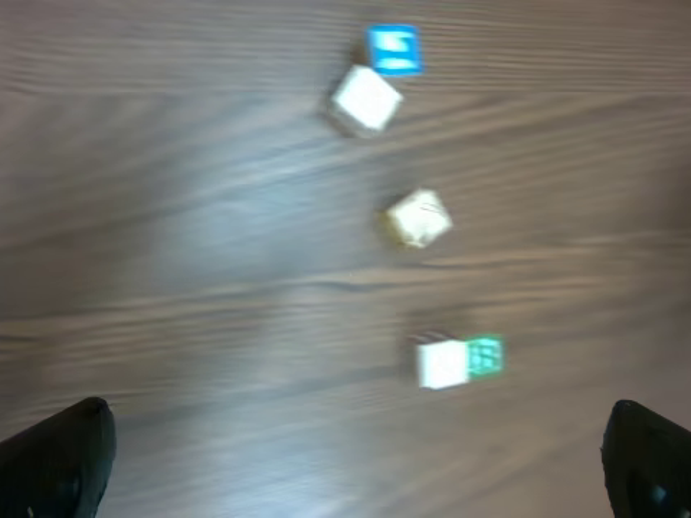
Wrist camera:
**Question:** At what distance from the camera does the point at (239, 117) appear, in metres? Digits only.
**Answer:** 0.296

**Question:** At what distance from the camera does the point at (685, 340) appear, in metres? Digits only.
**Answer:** 0.444

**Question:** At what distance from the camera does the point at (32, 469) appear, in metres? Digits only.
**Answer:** 0.071

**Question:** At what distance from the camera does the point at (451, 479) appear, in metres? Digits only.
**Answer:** 0.368

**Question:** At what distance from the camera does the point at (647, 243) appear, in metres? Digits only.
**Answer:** 0.418

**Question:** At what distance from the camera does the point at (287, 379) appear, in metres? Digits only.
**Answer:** 0.319

